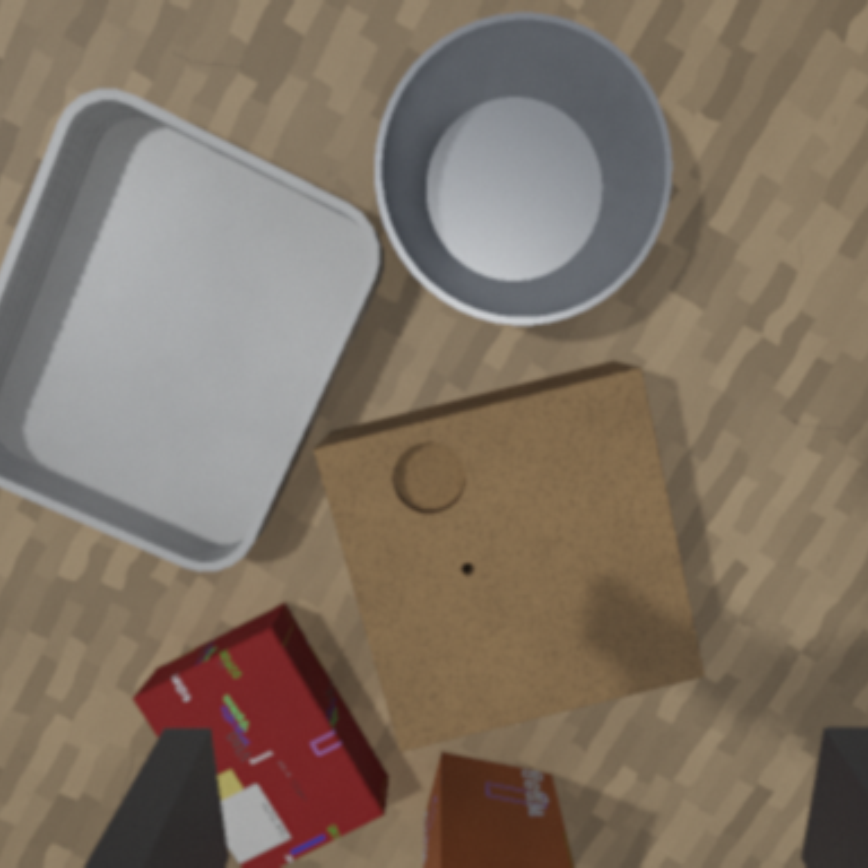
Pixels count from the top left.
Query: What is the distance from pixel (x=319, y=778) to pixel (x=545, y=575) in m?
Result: 0.122
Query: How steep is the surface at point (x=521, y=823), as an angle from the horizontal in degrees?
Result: 90
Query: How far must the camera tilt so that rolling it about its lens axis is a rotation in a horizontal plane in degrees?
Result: 9
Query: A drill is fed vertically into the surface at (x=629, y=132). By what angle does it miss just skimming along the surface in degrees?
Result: 25
